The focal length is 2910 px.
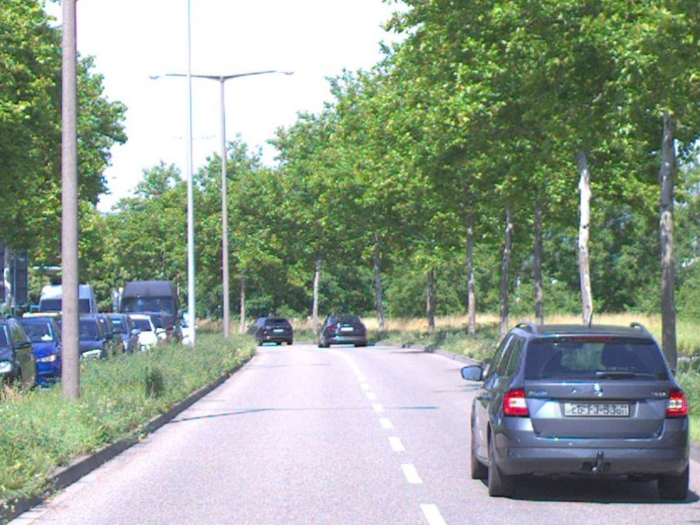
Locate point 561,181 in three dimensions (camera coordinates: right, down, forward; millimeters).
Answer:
(5764, -2197, 79538)

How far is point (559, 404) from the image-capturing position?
74.6 ft

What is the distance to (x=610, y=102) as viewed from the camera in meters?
53.9

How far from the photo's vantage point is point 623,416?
22.9m

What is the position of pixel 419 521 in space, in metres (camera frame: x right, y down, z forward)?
(0.48, 1.80, 20.35)

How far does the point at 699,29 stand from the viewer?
38.9 meters

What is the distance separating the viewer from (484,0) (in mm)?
49416

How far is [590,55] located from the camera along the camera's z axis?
53.1 meters

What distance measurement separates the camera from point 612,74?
2102 inches

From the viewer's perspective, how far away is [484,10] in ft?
162

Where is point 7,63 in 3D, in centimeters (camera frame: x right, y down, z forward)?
(-747, -431, 6350)

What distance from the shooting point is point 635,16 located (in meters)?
45.9
